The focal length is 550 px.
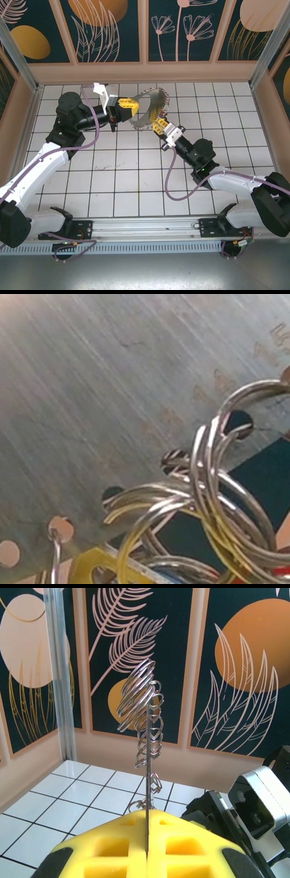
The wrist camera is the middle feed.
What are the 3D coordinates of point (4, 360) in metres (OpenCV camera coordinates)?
(-0.022, -0.012, 0.084)

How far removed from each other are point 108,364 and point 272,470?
503 millimetres

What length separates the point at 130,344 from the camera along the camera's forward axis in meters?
0.082

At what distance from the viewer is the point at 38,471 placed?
87mm

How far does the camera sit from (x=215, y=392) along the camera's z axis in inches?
3.24

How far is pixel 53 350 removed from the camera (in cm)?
8.3

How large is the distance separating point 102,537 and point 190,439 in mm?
21

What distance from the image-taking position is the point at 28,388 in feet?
0.277

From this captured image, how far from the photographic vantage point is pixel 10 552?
0.294 ft

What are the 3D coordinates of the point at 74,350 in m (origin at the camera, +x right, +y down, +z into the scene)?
(-0.011, -0.013, 0.083)

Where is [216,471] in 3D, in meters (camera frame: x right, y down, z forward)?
(0.010, 0.005, 0.083)

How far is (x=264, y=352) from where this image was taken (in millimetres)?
81

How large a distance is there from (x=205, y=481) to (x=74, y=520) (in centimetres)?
2.1

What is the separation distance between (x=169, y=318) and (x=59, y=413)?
0.071ft

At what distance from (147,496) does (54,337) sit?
28mm

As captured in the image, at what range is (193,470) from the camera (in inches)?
3.31

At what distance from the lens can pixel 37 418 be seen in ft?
0.279
